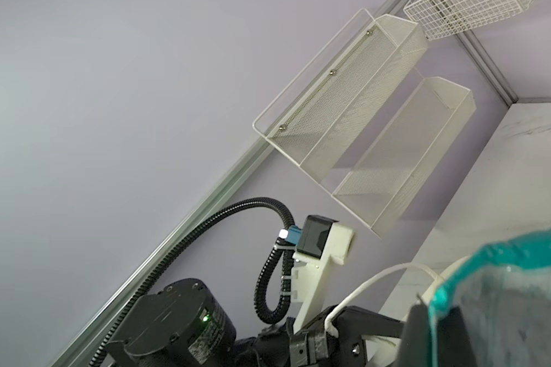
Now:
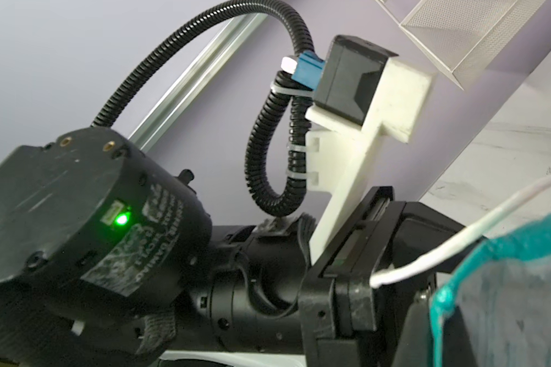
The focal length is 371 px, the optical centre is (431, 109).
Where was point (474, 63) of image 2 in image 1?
[390, 215]
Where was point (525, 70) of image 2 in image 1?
[434, 217]
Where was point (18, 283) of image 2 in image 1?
moved
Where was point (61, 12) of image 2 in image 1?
[56, 218]
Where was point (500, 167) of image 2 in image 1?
hidden
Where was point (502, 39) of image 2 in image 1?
[407, 198]
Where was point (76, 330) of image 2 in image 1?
moved
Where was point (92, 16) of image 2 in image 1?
[81, 218]
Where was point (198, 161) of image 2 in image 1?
hidden
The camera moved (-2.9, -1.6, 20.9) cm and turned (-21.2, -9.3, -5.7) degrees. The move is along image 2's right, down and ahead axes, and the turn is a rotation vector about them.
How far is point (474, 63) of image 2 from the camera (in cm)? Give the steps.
Same point in image 1: (390, 215)
Lens distortion: small, but non-square pixels can throw off triangulation
Estimated depth: about 49.9 cm
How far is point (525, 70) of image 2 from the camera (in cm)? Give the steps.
Same point in image 1: (434, 217)
Lens distortion: small, but non-square pixels can throw off triangulation
Estimated depth: about 70.1 cm
